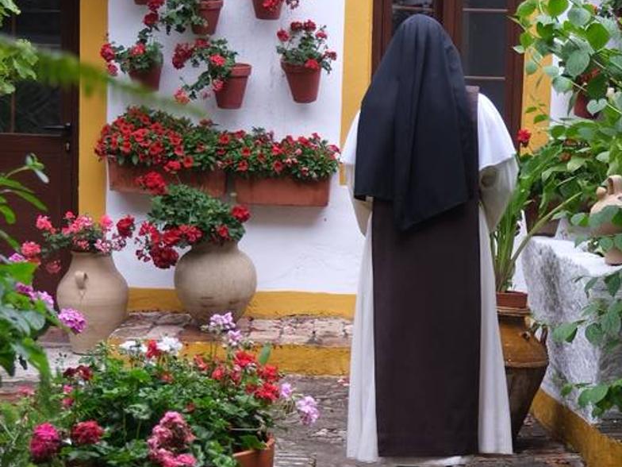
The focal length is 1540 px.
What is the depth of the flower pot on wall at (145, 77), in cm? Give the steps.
Edges: (128, 75), (161, 75)
Physical size ~ 19.0 cm
Apparent size = 161 - 128 = 33 px
Distance = focal length * physical size / apparent size = 1540 * 19.0 / 33 = 886.7 cm
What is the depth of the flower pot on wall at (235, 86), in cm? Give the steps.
Edges: (238, 62), (225, 109)
Physical size ~ 28.4 cm
Apparent size = sqrt((238 - 225)**2 + (109 - 62)**2) = 49 px
Distance = focal length * physical size / apparent size = 1540 * 28.4 / 49 = 892.6 cm
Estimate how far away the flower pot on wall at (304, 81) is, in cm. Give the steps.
Edges: (302, 65), (302, 104)
Physical size ~ 22.9 cm
Apparent size = 104 - 65 = 39 px
Distance = focal length * physical size / apparent size = 1540 * 22.9 / 39 = 904.3 cm
